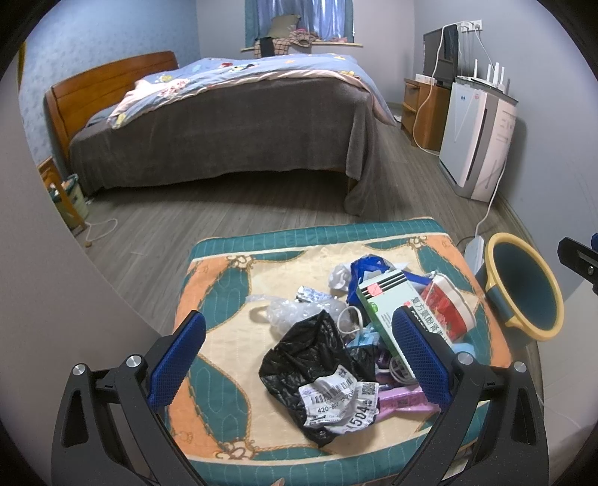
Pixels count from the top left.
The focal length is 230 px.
Q1. Is distance camera to the bed near (224, 120) smaller than 200 centimeters? True or false?
A1. true

Q2. Is distance camera to the spot at pixel (311, 418) smaller than 50 centimeters? True or false?
A2. true

Q3. Is distance camera to the wooden cabinet near (426, 112) smaller than 200 centimeters? True or false?
A3. true

Q4. Is distance camera to the red floral carton near (445, 310) smaller than 50 centimeters? True or false?
A4. true

Q5. Is distance camera to the patterned cushion near (224, 299) smaller than 20 centimeters? True or false?
A5. false

Q6. Is distance camera to the black plastic bag near (307, 351) smaller than 10 centimeters? True or false?
A6. false

